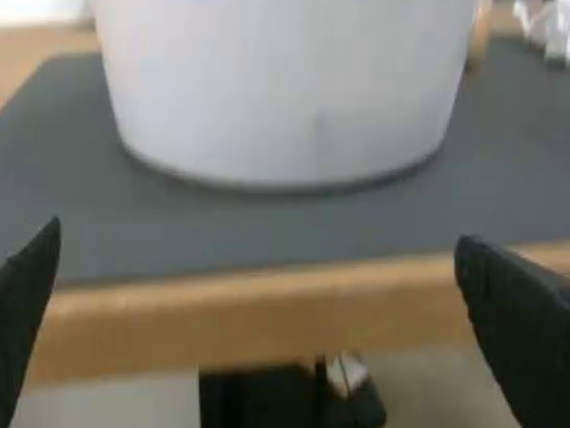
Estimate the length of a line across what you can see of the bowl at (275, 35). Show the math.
Real span ≈ 18.2 cm
Edge pixels: (98, 38), (473, 32)
Span in the image = √((473 - 98)² + (38 - 32)²) = 375 px
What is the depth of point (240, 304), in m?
0.190
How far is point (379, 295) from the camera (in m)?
0.193
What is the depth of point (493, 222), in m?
0.214
